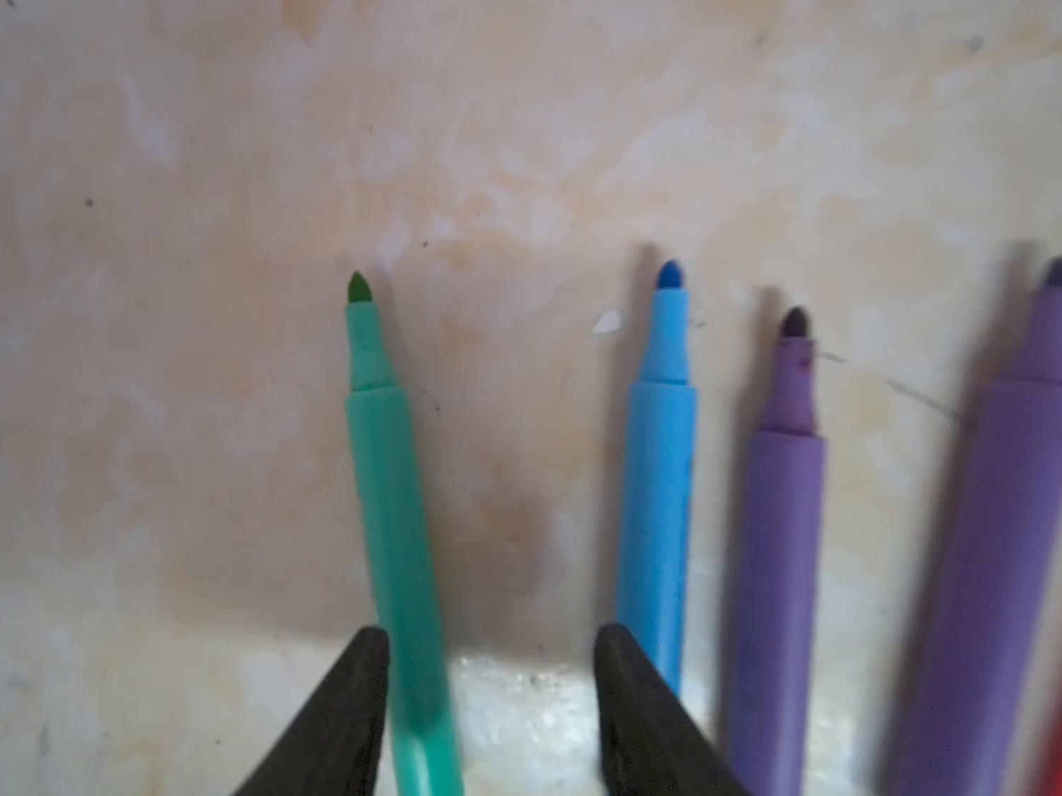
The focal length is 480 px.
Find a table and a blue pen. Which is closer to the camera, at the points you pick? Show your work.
Table: pixel (97, 260), depth ≈ 12.8 cm
Blue pen: pixel (656, 494), depth ≈ 10.3 cm
Comparison: 10.3 < 12.8
Answer: blue pen
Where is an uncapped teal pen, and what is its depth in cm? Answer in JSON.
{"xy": [390, 523], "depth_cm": 11.0}
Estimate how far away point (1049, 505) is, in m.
0.096
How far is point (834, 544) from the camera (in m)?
0.110
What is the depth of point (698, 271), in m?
0.113
